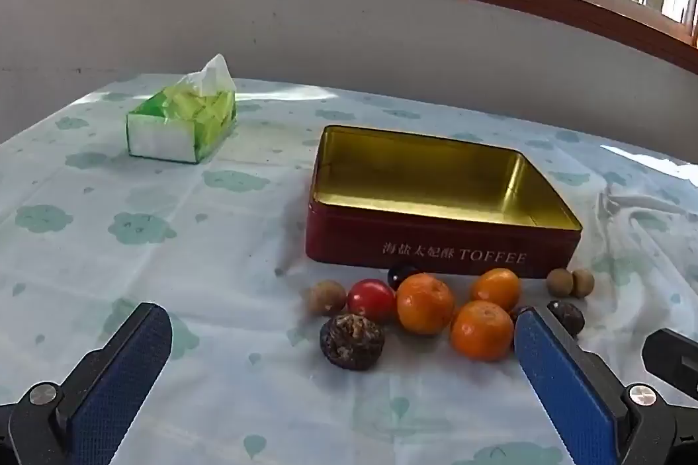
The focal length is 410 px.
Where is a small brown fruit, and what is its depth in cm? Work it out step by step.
Pixel: (326, 297)
Edges: (305, 297), (346, 297)
Size in pixels = 346 - 305 = 41 px
True size: about 2.6 cm
Distance from the camera = focal length * true size / size in pixels = 410 * 2.6 / 41 = 26.0 cm
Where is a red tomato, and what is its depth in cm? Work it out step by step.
Pixel: (371, 299)
Edges: (350, 289), (395, 308)
Size in pixels = sqrt((395 - 350)^2 + (308 - 289)^2) = 49 px
True size: about 3.2 cm
Distance from the camera = focal length * true size / size in pixels = 410 * 3.2 / 49 = 26.8 cm
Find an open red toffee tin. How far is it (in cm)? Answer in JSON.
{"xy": [474, 256], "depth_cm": 31.0}
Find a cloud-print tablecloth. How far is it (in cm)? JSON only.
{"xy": [43, 243], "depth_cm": 27.5}
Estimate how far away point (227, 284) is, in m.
0.28
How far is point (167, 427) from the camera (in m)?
0.17
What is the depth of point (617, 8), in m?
0.80
